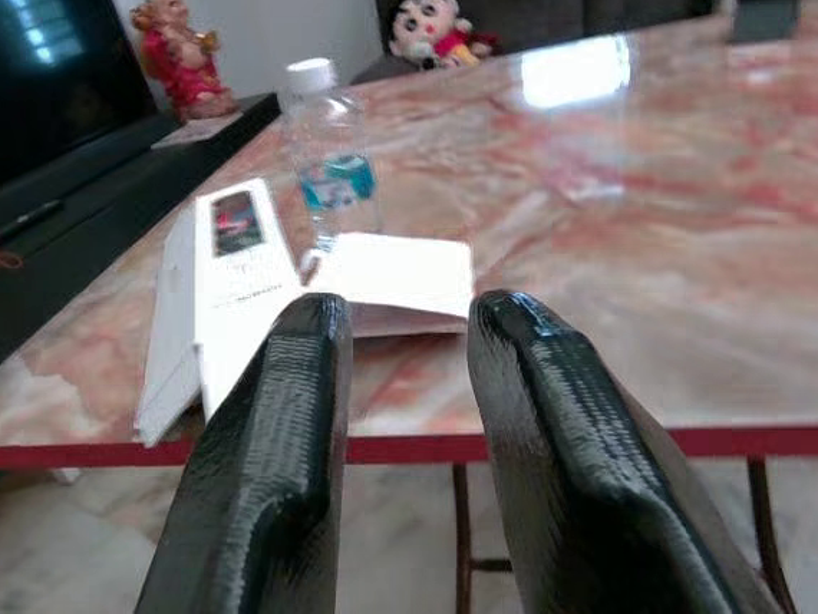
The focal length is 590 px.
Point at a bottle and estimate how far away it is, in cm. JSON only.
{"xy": [325, 139], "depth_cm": 38.6}
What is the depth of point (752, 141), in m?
0.453
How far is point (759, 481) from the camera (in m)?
0.727
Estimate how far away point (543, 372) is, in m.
0.070
